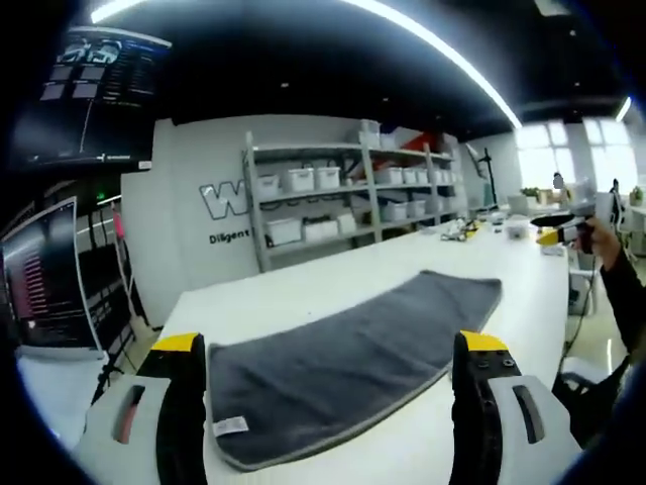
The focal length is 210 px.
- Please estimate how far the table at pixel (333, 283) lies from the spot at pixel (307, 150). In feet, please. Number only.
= 7
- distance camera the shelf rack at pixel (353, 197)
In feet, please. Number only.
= 11
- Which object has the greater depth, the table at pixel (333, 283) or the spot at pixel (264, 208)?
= spot at pixel (264, 208)
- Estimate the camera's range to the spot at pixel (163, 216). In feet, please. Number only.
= 6
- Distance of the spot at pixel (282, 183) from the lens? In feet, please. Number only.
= 8
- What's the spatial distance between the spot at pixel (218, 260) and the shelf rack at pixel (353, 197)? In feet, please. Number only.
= 7
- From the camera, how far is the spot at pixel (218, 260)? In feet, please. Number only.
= 8
